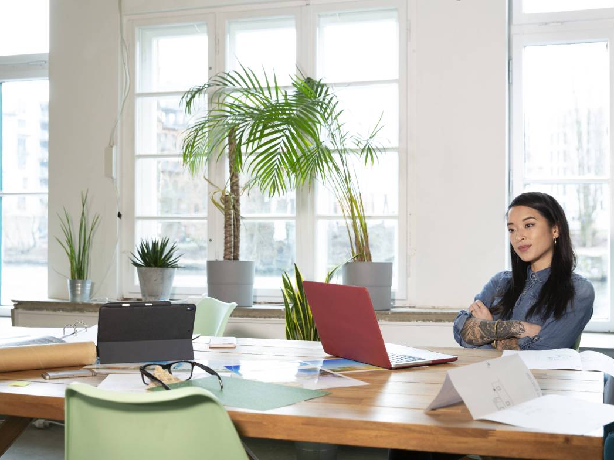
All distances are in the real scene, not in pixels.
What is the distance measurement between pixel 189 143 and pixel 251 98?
21.2 inches

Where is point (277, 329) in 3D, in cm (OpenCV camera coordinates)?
(-18, 60, 400)

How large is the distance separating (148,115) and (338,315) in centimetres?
307

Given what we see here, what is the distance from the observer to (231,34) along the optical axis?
176 inches

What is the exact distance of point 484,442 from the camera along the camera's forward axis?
1.28 meters

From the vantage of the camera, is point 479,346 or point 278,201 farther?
point 278,201

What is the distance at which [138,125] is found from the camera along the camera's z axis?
4.58 metres

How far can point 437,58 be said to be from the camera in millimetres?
4028

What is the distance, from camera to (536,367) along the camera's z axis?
1901 millimetres

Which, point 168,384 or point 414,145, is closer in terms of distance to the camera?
point 168,384

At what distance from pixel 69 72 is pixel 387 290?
2.73 meters

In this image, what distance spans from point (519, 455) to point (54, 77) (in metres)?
4.35

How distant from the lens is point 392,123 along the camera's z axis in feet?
13.7

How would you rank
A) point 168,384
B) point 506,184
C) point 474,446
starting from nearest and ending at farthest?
1. point 474,446
2. point 168,384
3. point 506,184

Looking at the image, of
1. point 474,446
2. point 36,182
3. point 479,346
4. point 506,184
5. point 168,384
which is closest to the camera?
point 474,446

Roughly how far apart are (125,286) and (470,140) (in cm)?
251

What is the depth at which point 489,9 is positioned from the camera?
396cm

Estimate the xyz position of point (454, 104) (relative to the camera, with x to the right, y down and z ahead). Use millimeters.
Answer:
(895, -764, 3999)

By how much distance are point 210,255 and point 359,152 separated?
3.95 ft

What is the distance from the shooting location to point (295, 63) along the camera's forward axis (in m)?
4.32

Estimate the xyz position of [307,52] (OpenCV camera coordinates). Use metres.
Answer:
(0.00, -1.15, 4.27)

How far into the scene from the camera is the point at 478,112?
396cm

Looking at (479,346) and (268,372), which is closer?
(268,372)
